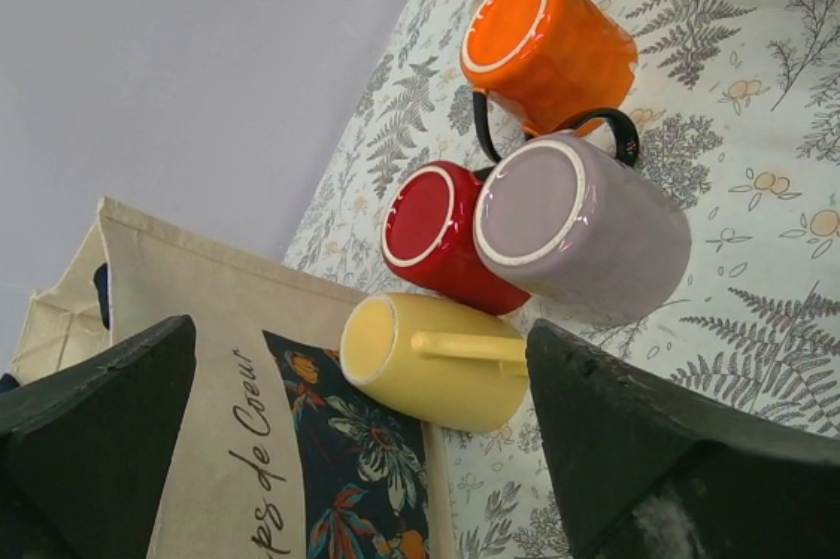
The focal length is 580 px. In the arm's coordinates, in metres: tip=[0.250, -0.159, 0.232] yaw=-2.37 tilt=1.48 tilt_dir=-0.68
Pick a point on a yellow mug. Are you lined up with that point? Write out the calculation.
Yellow mug: at (430, 357)
Where the gripper would land if lowered vertically: (739, 457)
Gap right in the picture ≈ -0.113 m
Gap up in the picture ≈ 0.064 m
Picture right, in the arm's axes = (cos(yaw), sin(yaw)) = (cos(-2.37), sin(-2.37)) = (-0.717, -0.697)
Picture up, in the arm's axes = (-sin(yaw), cos(yaw)) = (0.697, -0.717)
Move = gap right × picture right + gap up × picture up = -0.113 × (-0.717, -0.697) + 0.064 × (0.697, -0.717) = (0.126, 0.033) m
Target = tip + move = (0.250, -0.159) + (0.126, 0.033) = (0.376, -0.126) m
Length of the move = √(0.126² + 0.033²) = 0.130 m
Lined up (within 0.02 m)? 0.130 ≥ 0.02, so no
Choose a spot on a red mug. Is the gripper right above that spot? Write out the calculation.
Red mug: at (430, 252)
Where the gripper would land if lowered vertically: (739, 457)
Gap right in the picture ≈ -0.104 m
Gap up in the picture ≈ 0.128 m
Picture right, in the arm's axes = (cos(yaw), sin(yaw)) = (cos(-2.37), sin(-2.37)) = (-0.717, -0.697)
Picture up, in the arm's axes = (-sin(yaw), cos(yaw)) = (0.697, -0.717)
Move = gap right × picture right + gap up × picture up = -0.104 × (-0.717, -0.697) + 0.128 × (0.697, -0.717) = (0.164, -0.019) m
Target = tip + move = (0.250, -0.159) + (0.164, -0.019) = (0.414, -0.178) m
Length of the move = √(0.164² + (-0.019)²) = 0.165 m
Lined up (within 0.02 m)? 0.165 ≥ 0.02, so no
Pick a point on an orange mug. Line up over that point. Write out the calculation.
Orange mug: at (543, 54)
Where the gripper would land if lowered vertically: (739, 457)
Gap right in the picture ≈ -0.008 m
Gap up in the picture ≈ 0.225 m
Picture right, in the arm's axes = (cos(yaw), sin(yaw)) = (cos(-2.37), sin(-2.37)) = (-0.717, -0.697)
Picture up, in the arm's axes = (-sin(yaw), cos(yaw)) = (0.697, -0.717)
Move = gap right × picture right + gap up × picture up = -0.008 × (-0.717, -0.697) + 0.225 × (0.697, -0.717) = (0.163, -0.156) m
Target = tip + move = (0.250, -0.159) + (0.163, -0.156) = (0.413, -0.315) m
Length of the move = √(0.163² + (-0.156)²) = 0.226 m
Lined up to begin with (within 0.02 m)? 0.226 ≥ 0.02, so no
